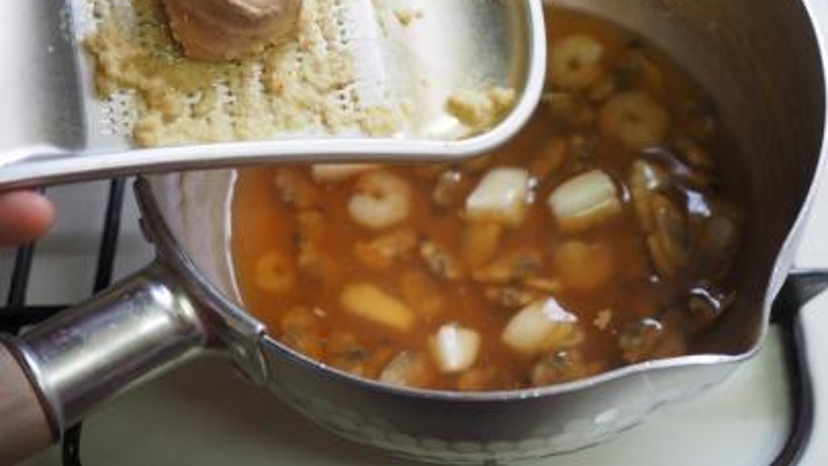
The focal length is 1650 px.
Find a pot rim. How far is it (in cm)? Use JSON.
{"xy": [593, 379], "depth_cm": 38.6}
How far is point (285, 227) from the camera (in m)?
0.50
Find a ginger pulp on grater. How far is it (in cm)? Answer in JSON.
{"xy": [252, 29], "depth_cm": 41.5}
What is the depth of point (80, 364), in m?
0.40
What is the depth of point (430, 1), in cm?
45.7
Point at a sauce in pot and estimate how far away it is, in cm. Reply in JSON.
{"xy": [508, 238], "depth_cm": 49.9}
